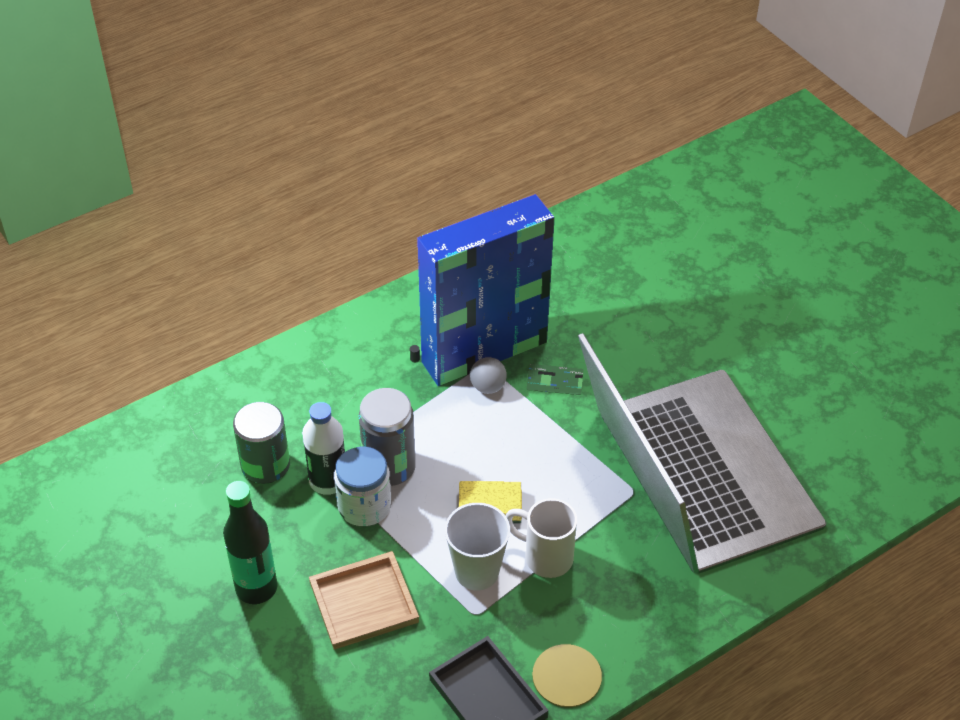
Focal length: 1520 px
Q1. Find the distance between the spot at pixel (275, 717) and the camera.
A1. 2.02 m

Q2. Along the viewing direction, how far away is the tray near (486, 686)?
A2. 2.05 m

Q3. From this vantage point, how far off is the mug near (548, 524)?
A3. 2.18 m

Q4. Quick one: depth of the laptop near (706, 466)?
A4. 2.28 m

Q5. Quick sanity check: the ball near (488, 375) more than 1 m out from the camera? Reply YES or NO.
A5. YES

